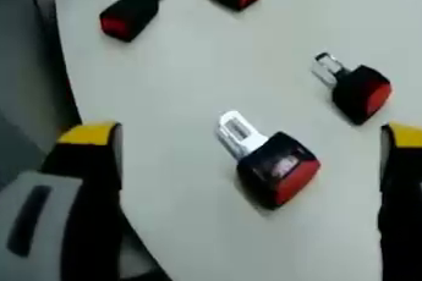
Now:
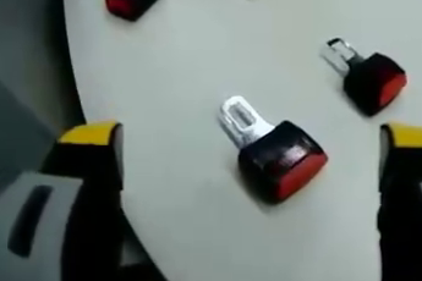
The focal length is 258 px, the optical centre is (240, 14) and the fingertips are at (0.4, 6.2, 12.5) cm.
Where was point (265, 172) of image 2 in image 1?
[264, 180]
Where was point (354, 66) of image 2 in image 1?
[341, 79]
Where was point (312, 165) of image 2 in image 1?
[306, 172]
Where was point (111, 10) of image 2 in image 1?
[107, 31]
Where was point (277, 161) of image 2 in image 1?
[273, 169]
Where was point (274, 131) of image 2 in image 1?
[269, 142]
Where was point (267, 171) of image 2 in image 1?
[265, 179]
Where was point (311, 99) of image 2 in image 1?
[301, 111]
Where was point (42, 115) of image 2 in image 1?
[36, 137]
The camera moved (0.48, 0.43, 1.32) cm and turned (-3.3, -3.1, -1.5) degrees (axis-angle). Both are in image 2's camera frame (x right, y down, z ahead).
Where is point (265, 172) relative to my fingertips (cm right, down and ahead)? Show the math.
In image 1: (264, 180)
Lens distortion: too large to triangulate
Depth by eye ≈ 13.6 cm
Right of the camera ≈ 1.5 cm
Down from the camera ≈ 9.7 cm
Offset = (right, down, depth) - fingertips = (1.5, 9.7, 13.6) - (0.4, 6.2, 12.5) = (1.1, 3.5, 1.1) cm
If I closed now, would that point be between the fingertips? no
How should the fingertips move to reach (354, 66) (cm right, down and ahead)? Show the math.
In image 1: (341, 79)
Lens distortion: too large to triangulate
Depth by eye ≈ 21.2 cm
Right of the camera ≈ 10.1 cm
Down from the camera ≈ 4.7 cm
Offset = (right, down, depth) - fingertips = (10.1, 4.7, 21.2) - (0.4, 6.2, 12.5) = (9.7, -1.5, 8.7) cm
If I closed now, would that point be between the fingertips? no
